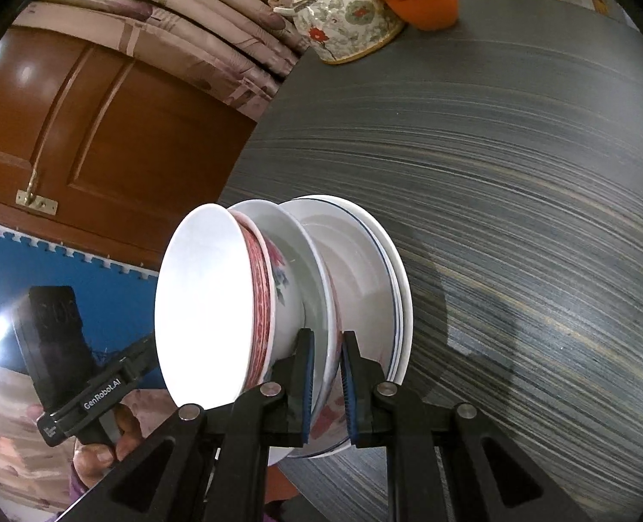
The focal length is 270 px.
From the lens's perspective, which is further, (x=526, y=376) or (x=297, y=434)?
(x=526, y=376)

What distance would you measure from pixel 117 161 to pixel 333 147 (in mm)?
753

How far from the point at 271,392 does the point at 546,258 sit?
0.483 ft

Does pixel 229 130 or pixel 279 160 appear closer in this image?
pixel 279 160

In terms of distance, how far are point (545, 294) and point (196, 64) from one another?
0.799 metres

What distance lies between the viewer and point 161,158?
0.682 metres

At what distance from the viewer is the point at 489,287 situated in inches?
4.89

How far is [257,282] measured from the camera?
99 millimetres

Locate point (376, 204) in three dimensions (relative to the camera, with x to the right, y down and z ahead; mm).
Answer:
(39, -40, 186)

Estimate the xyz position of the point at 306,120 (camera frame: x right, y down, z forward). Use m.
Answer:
(-0.017, -0.159, 0.271)

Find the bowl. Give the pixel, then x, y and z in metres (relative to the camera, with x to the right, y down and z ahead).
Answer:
(208, 314), at (-0.071, 0.033, 0.154)

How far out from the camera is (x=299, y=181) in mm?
249

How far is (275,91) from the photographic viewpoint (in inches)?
24.64

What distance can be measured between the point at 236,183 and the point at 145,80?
0.623 meters

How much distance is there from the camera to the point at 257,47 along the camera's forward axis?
51.5 cm

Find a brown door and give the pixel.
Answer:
(87,129)

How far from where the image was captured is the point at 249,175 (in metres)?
0.317

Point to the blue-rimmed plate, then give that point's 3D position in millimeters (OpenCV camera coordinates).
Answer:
(367, 279), at (24, 10, 140)

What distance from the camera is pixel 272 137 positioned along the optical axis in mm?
308

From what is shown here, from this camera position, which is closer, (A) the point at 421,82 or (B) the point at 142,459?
(B) the point at 142,459
